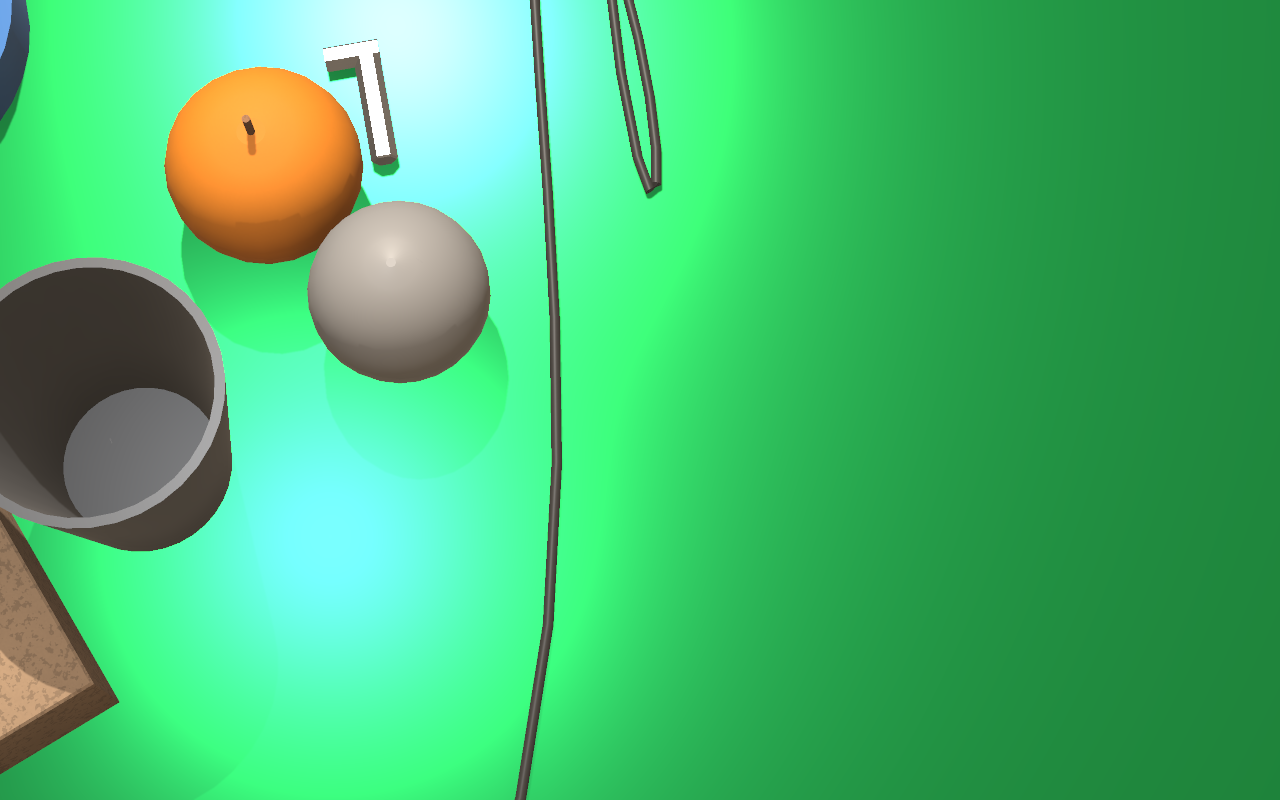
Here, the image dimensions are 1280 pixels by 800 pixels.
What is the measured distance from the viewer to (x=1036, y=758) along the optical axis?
717mm

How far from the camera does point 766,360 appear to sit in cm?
75.1

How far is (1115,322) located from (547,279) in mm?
185

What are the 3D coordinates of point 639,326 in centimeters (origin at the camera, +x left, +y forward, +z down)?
(0.0, 75.3, -2.4)

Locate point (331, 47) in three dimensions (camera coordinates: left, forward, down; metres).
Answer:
(0.102, 0.771, -0.117)

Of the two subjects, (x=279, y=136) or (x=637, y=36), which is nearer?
(x=279, y=136)

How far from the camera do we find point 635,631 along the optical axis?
2.383 feet

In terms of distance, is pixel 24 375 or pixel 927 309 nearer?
pixel 24 375

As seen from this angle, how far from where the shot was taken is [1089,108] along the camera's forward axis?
77.5 cm

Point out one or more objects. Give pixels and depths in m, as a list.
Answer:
- hex key [369, 94]: 0.766 m

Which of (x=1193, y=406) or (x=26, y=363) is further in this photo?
(x=1193, y=406)

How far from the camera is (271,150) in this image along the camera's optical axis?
2.324ft

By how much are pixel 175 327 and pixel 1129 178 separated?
12.37 inches

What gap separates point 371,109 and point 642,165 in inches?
3.58

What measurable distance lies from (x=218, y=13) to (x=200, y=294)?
0.099 metres

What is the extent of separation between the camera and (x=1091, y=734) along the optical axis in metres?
0.719

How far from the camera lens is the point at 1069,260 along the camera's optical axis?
2.497ft

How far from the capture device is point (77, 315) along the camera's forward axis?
27.16 inches
